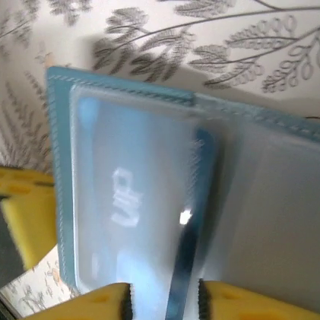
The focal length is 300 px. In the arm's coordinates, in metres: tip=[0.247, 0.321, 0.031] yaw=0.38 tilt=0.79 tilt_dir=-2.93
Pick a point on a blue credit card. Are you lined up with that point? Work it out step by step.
Blue credit card: at (129, 221)
Spot straight below the gripper: (176, 287)
Gap right in the picture ≈ -0.020 m
Gap up in the picture ≈ 0.019 m
Picture right, in the arm's axes = (cos(yaw), sin(yaw)) = (cos(0.38), sin(0.38)) = (0.929, 0.371)
Picture up, in the arm's axes = (-sin(yaw), cos(yaw)) = (-0.371, 0.929)
Move = gap right · picture right + gap up · picture up = -0.020 · (0.929, 0.371) + 0.019 · (-0.371, 0.929) = (-0.026, 0.010) m
Target = tip + move = (0.247, 0.321) + (-0.026, 0.010) = (0.221, 0.331) m
Length of the move = √((-0.026)² + 0.010²) = 0.028 m
Lined up (within 0.02 m)? 0.028 ≥ 0.02, so no
